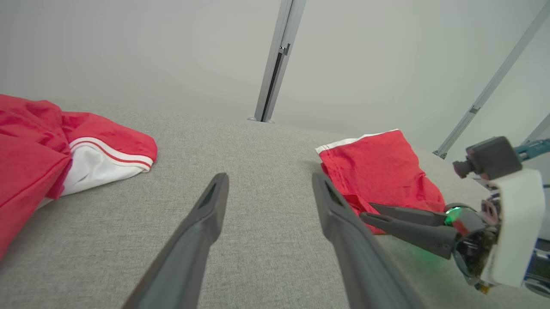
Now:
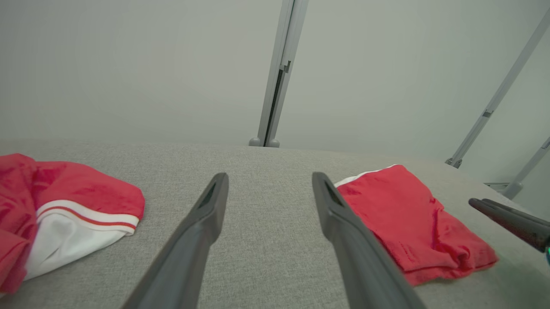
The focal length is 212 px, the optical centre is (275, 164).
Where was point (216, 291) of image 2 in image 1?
hidden
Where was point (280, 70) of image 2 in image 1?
[279, 53]
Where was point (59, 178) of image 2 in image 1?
[85, 123]
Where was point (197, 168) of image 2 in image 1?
[200, 130]
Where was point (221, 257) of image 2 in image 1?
hidden
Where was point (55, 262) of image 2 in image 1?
[86, 183]
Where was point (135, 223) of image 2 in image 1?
[150, 163]
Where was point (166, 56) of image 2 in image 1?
[170, 31]
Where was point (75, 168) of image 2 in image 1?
[97, 117]
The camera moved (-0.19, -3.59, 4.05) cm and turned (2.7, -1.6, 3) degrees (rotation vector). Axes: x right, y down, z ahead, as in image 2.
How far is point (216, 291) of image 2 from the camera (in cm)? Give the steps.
Match in image 1: hidden, so can't triangulate
Depth by eye ≈ 15.9 cm
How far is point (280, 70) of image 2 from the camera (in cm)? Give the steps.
Match in image 1: (279, 53)
Lens distortion: small
Corrected for the turn = (279, 53) rotated by (-2.7, 1.6, -3) degrees = (279, 65)
Parallax in y = 65 − 70 = -5 px, too small to triangulate
Depth by eye ≈ 64.3 cm
